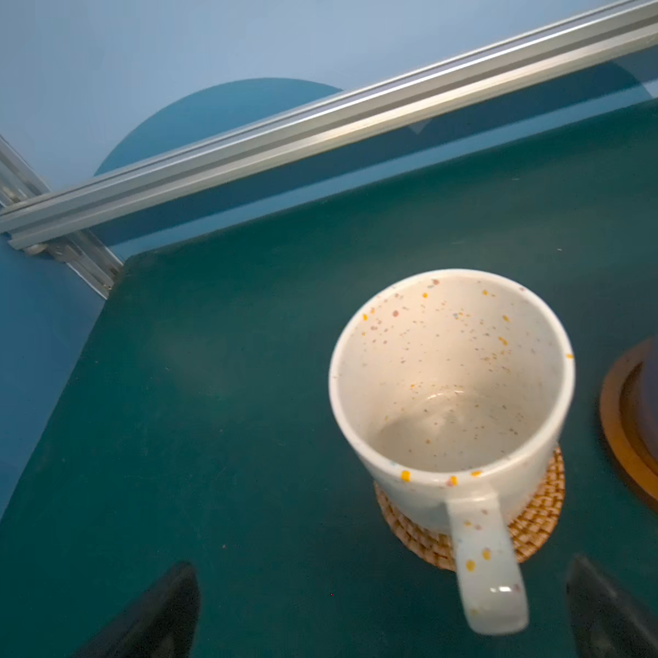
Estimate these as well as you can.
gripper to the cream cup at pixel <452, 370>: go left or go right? right
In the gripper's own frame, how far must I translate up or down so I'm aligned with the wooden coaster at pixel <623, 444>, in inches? down by 1.3 inches
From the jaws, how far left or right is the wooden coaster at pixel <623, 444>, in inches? right by 5.0 inches
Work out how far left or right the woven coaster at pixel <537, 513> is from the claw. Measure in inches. right by 3.2 inches
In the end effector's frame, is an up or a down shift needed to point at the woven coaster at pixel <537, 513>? down
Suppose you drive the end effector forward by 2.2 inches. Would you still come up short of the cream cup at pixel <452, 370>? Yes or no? yes
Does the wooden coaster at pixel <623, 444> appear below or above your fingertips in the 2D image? above
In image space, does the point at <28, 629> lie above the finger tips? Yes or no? no
